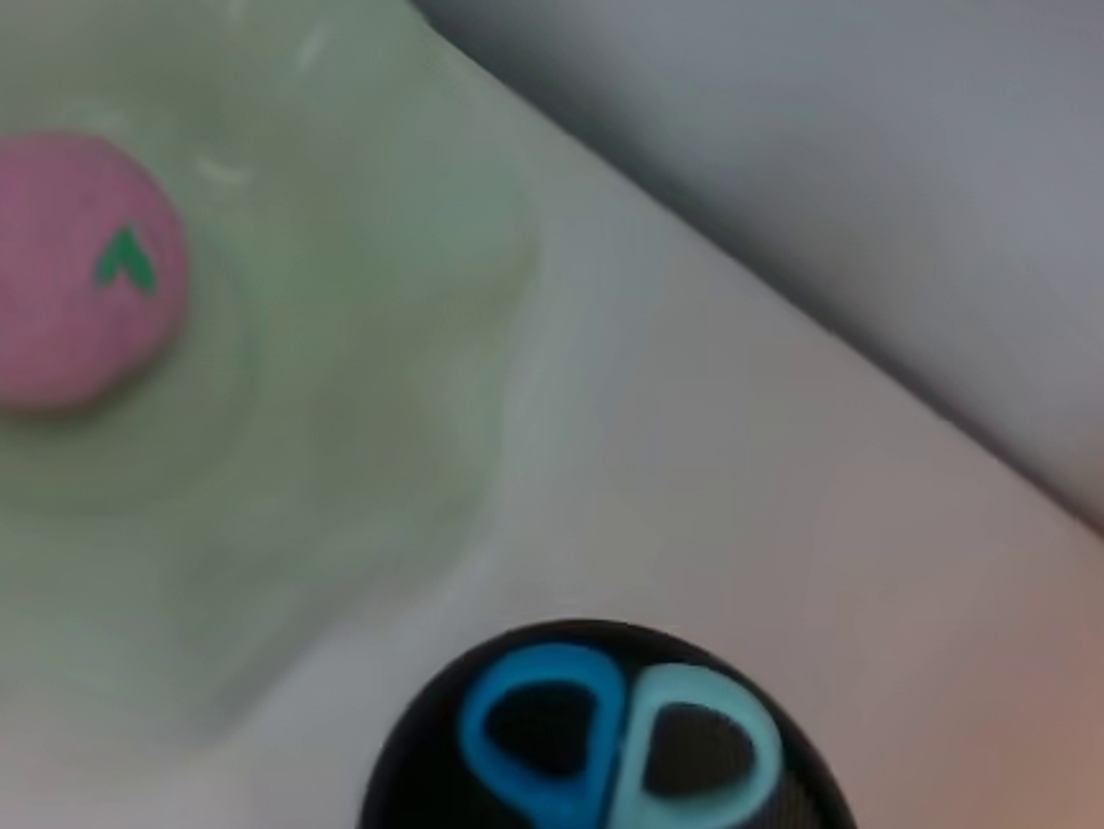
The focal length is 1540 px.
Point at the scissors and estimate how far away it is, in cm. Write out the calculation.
Pixel: (656, 689)
Opposite edges: (460, 735), (778, 735)
Span in pixels = 778 - 460 = 318 px
Physical span ≈ 5.2 cm
Depth = focal length · physical span / span in pixels = 1540 · 5.2 / 318 = 25.2 cm
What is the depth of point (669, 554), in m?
0.381
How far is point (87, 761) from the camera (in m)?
0.347
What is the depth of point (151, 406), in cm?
38.7
